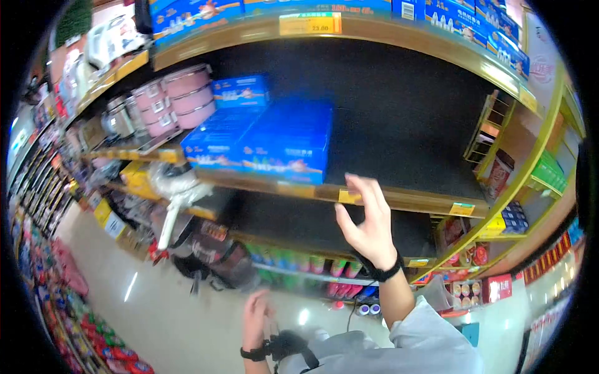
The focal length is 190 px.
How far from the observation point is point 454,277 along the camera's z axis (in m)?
0.928

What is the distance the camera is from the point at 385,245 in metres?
0.269

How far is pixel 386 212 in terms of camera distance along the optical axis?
0.908 ft

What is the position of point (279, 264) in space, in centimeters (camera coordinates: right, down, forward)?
(-10.5, 41.5, 96.4)

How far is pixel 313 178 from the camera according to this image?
42.6cm

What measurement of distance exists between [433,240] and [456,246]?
0.123 metres

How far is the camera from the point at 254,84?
19.24 inches

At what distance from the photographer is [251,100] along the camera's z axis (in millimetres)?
517

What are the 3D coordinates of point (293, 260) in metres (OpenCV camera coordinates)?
(-0.029, 0.364, 0.909)

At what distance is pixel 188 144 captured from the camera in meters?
0.438

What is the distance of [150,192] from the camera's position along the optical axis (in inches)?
21.97

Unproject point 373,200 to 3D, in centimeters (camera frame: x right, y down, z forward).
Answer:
(10.8, 2.0, 26.6)

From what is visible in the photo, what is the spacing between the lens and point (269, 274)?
3.708ft
